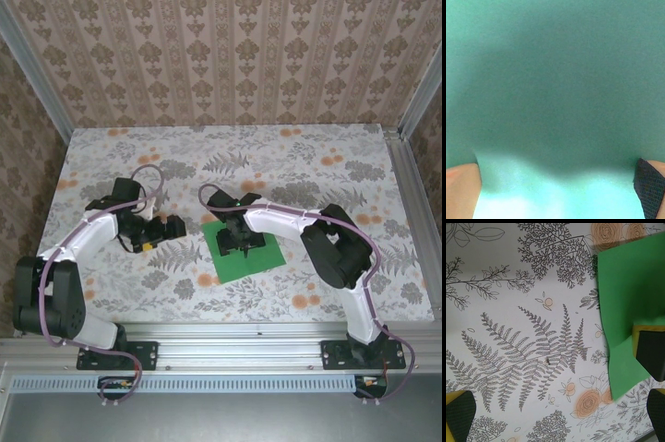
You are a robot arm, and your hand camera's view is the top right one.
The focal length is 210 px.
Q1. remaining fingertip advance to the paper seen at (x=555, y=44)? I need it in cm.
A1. 0.8

